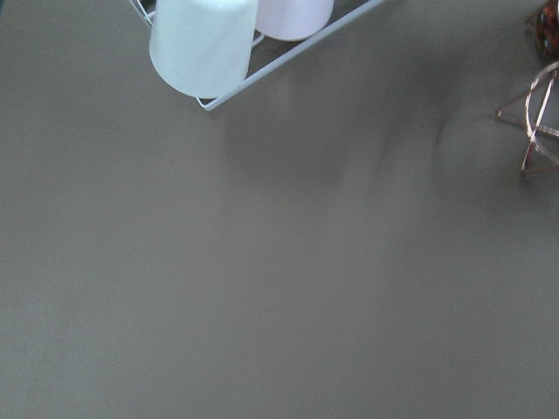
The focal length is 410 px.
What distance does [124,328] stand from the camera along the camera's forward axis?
0.37 m

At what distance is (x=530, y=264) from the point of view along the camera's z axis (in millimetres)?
358

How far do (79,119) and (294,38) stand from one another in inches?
8.09

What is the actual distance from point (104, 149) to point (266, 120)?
15.0 cm

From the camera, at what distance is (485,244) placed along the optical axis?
359mm

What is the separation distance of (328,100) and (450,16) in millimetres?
134

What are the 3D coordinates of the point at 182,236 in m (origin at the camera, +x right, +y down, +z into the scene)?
(-0.088, 0.022, 0.366)

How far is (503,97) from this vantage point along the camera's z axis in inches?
14.14

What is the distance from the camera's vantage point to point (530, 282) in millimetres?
358

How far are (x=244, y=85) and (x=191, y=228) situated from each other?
0.14 meters

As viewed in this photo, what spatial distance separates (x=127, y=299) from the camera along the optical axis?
0.37 m

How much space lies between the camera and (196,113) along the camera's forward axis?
1.200ft

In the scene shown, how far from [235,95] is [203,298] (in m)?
0.18

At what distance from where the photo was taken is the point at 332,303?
0.36 metres

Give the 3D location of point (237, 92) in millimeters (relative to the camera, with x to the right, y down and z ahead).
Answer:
(-38, -108, 365)

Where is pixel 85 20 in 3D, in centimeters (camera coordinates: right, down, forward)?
(-17.8, -17.5, 37.0)

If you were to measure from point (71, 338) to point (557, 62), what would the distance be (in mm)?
501

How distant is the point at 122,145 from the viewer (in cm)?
36.8
